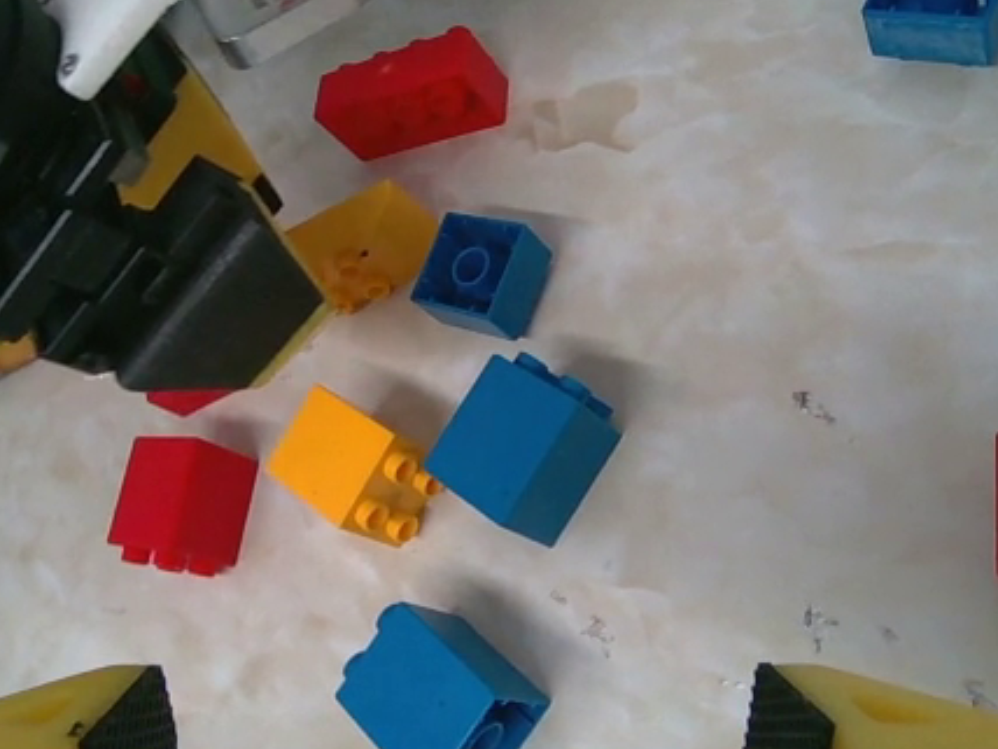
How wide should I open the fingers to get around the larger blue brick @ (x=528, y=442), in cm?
4.3 cm
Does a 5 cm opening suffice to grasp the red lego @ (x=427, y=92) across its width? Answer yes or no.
yes
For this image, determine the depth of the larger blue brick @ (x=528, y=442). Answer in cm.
24.0 cm
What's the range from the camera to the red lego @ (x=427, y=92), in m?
0.316 m
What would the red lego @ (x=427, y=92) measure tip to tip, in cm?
6.8 cm
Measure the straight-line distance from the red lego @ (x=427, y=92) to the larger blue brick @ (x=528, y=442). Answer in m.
0.140 m
